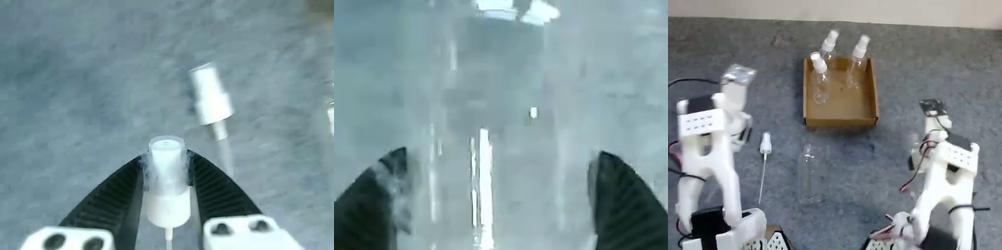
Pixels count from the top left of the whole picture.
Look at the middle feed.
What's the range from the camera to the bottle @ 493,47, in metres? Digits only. 0.143
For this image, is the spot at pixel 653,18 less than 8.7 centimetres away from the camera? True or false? False.
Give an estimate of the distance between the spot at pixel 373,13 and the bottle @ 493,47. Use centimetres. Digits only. 3.7
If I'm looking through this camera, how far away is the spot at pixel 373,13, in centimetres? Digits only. 15.1
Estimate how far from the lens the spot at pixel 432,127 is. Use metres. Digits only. 0.151
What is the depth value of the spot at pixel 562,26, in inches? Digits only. 5.8
